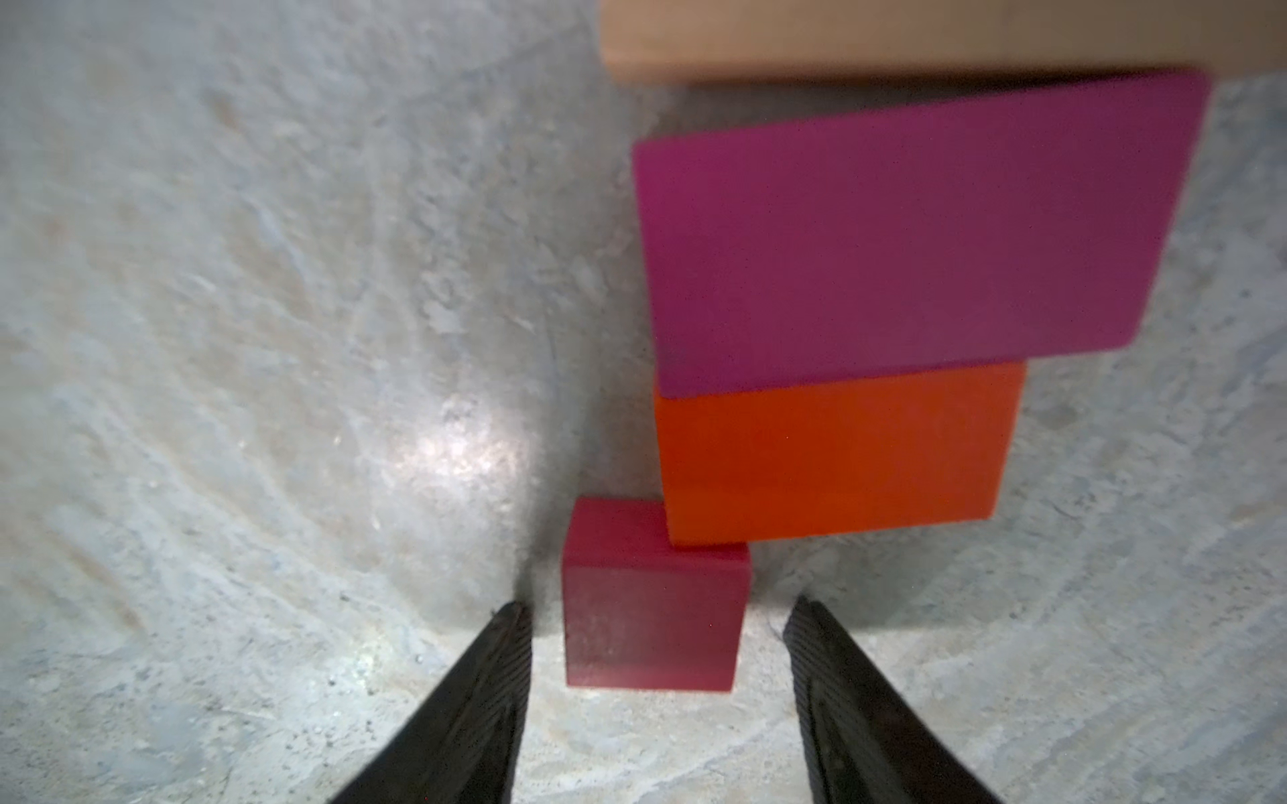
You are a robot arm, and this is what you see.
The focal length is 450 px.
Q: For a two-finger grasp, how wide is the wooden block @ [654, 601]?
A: 3.0cm
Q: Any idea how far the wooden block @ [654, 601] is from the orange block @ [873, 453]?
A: 4.0cm
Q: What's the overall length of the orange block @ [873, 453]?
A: 5.0cm
